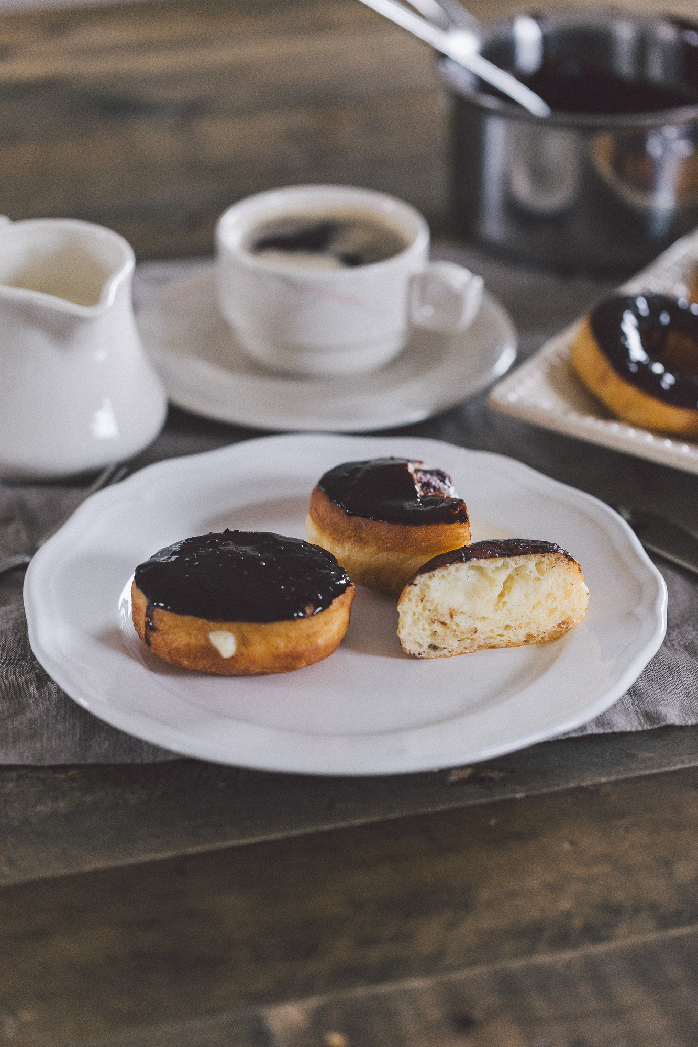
Measured along its longest side, the larger of the white ceramic dish at 370,659 and the chocolate glazed donut at 242,602 is the white ceramic dish.
Looking at the chocolate glazed donut at 242,602 and the white coffee cup, the camera sits closer to the chocolate glazed donut.
In camera coordinates, the white ceramic dish at 370,659 has a depth of 53.2 centimeters.
The segment joining the white coffee cup at 335,296 and the white ceramic dish at 370,659 has a length of 22.8 centimeters.
